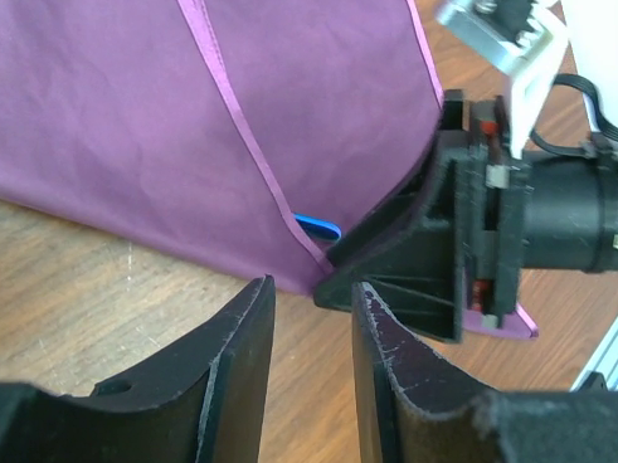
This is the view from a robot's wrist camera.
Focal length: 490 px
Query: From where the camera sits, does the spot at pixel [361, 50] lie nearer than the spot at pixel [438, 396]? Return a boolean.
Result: False
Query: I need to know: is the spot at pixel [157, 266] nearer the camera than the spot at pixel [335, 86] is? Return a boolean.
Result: True
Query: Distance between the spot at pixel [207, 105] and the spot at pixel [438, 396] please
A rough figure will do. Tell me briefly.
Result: It's about 9 inches.
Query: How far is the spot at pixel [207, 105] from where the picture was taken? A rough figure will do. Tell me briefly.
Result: The spot at pixel [207, 105] sits about 10 inches away.
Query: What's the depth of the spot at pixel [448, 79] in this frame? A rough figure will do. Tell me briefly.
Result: Estimated at 15 inches.
